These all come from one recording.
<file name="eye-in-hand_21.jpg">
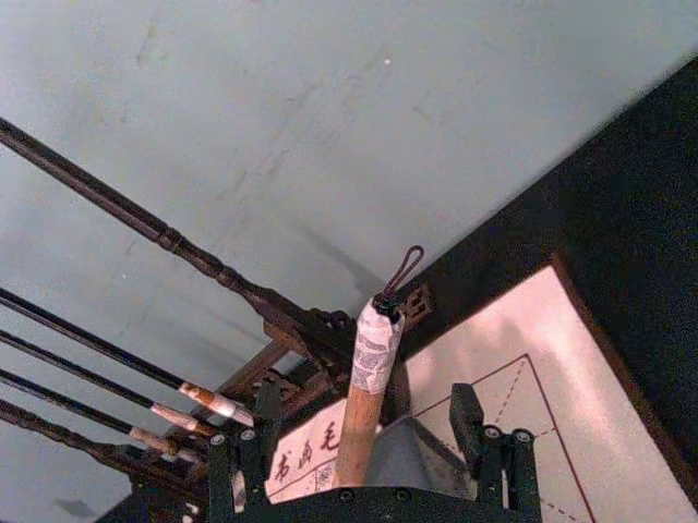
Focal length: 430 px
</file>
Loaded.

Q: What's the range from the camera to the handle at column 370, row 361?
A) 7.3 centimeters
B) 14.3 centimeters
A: B
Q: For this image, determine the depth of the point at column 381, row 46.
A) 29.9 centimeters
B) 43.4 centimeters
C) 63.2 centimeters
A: A
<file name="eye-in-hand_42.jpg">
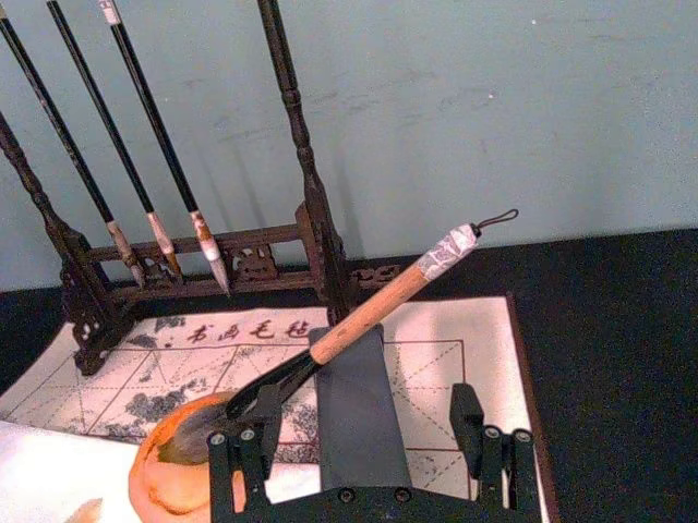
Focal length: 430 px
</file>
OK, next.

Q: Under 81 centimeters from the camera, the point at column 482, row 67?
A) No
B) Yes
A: B
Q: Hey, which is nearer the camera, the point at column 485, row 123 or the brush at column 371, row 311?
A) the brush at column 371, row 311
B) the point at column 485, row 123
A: A
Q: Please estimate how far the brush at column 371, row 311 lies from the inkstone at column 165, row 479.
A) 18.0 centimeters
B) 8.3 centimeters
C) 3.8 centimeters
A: A
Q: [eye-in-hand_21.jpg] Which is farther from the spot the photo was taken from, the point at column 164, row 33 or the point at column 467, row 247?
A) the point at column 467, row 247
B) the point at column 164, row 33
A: A
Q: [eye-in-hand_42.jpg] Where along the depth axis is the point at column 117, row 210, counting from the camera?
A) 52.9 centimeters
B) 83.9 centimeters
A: A
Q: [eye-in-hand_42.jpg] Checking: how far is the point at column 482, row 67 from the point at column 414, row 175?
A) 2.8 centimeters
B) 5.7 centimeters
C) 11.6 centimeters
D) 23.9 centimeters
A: C
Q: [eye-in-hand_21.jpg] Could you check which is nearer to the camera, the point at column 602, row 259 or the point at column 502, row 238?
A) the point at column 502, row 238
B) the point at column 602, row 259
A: B
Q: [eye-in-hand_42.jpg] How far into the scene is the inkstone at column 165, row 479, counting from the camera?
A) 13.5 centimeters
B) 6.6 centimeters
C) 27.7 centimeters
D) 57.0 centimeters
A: C
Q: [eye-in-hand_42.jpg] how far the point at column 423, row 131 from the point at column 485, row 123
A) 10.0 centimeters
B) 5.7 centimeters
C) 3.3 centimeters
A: B
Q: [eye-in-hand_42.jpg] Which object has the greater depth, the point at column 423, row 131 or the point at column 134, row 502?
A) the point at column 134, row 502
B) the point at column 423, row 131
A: B
